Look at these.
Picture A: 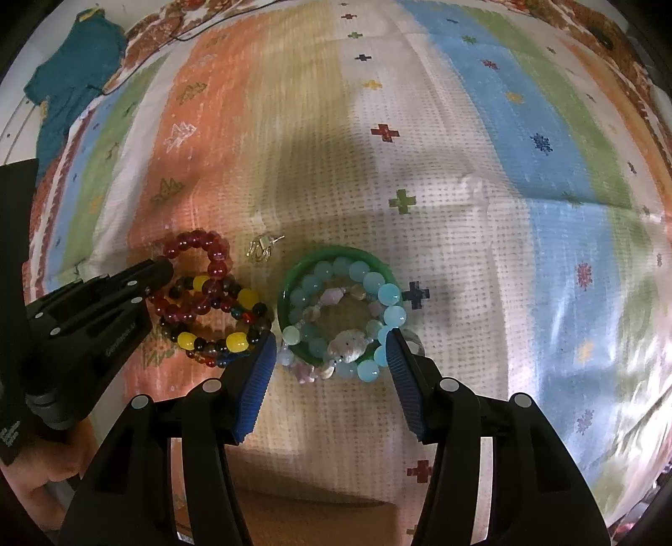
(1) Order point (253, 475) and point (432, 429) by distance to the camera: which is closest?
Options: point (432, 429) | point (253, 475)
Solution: point (432, 429)
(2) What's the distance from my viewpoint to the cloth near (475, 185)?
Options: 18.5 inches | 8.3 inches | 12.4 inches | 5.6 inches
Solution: 5.6 inches
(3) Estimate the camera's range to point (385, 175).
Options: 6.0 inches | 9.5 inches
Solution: 6.0 inches
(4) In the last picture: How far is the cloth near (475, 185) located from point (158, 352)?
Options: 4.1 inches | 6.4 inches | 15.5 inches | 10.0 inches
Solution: 10.0 inches
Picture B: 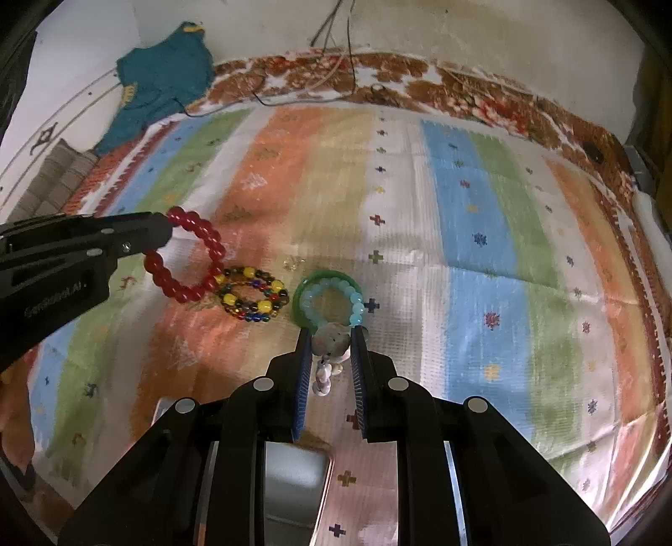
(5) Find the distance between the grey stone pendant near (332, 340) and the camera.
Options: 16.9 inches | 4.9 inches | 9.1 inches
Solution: 4.9 inches
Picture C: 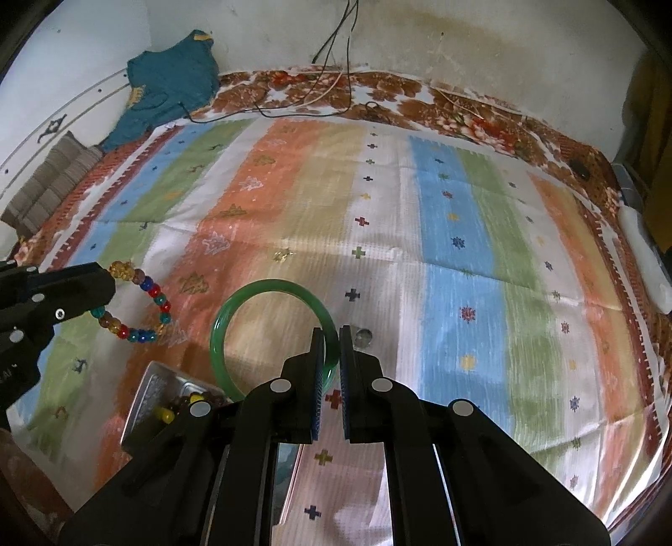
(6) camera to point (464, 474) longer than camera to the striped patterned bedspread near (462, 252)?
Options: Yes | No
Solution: No
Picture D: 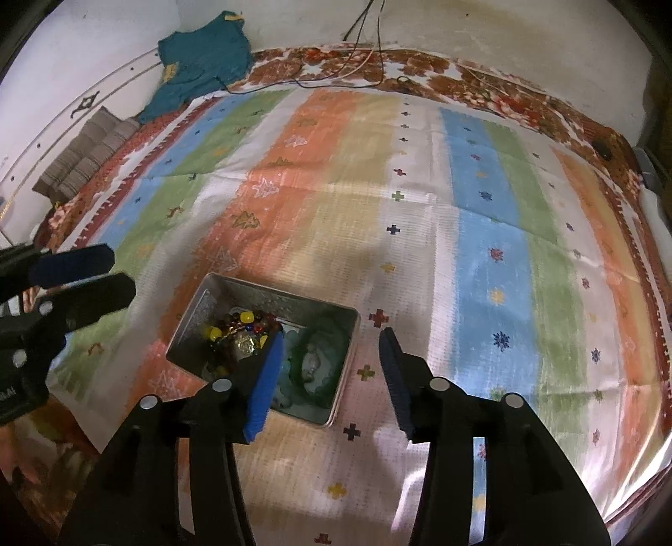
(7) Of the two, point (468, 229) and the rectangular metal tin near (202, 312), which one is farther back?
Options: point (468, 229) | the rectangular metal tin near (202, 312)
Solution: point (468, 229)
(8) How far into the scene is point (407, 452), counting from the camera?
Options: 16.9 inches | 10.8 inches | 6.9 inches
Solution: 6.9 inches
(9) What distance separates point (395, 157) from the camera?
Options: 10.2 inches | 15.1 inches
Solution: 15.1 inches
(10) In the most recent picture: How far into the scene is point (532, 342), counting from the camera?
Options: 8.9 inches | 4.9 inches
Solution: 8.9 inches
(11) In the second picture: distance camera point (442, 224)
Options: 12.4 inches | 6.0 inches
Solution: 12.4 inches
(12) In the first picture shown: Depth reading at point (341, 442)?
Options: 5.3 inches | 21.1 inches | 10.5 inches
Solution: 5.3 inches
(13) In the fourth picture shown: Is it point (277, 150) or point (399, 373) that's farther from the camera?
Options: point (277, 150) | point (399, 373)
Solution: point (277, 150)
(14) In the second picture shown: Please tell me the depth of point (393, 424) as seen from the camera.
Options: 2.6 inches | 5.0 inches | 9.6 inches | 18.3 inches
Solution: 2.6 inches
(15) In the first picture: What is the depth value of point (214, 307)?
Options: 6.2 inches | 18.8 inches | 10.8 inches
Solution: 6.2 inches
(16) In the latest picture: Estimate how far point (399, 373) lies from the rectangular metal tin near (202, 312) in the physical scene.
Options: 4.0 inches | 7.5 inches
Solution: 7.5 inches
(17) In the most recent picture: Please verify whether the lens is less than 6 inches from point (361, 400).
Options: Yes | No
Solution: No
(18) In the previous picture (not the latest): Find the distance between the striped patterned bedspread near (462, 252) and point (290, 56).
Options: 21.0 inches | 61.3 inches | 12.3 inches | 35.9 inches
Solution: 35.9 inches
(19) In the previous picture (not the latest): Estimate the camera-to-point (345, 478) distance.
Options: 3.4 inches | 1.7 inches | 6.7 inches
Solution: 6.7 inches
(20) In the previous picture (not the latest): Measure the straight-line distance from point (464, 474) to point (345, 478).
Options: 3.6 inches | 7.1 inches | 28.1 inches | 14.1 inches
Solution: 7.1 inches
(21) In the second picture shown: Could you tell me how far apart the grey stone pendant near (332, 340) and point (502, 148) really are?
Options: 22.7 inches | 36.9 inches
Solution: 22.7 inches
